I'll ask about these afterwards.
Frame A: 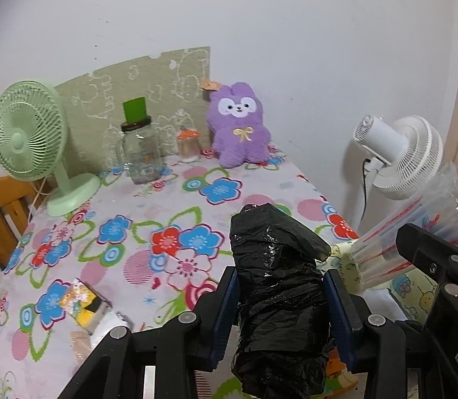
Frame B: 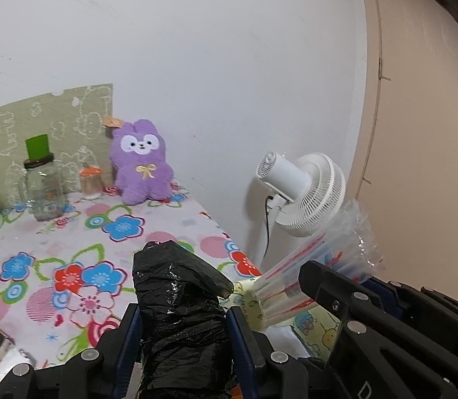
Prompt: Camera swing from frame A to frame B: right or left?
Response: Right.

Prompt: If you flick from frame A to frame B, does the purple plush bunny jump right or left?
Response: Left.

